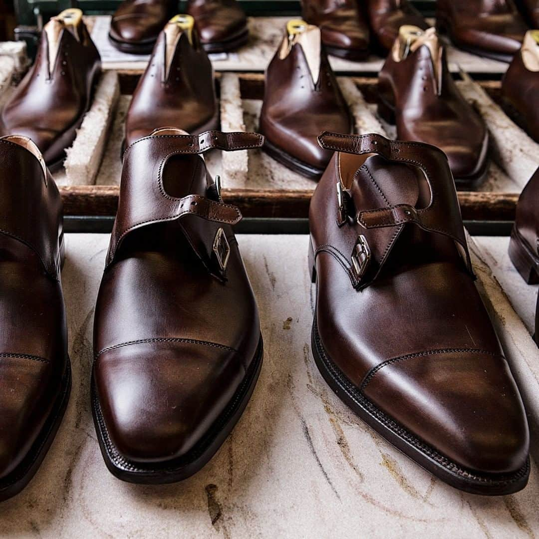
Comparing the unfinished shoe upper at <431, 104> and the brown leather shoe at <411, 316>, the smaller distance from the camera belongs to the brown leather shoe.
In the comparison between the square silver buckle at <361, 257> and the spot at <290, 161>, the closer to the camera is the square silver buckle at <361, 257>.
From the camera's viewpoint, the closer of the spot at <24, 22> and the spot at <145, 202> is the spot at <145, 202>.
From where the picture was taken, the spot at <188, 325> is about 59.5 cm away.
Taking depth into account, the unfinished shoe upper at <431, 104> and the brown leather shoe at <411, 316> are 34.6 cm apart.
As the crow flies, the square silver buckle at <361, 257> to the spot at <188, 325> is 13.1 cm.
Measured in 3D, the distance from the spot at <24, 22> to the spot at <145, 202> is 58.2 cm.
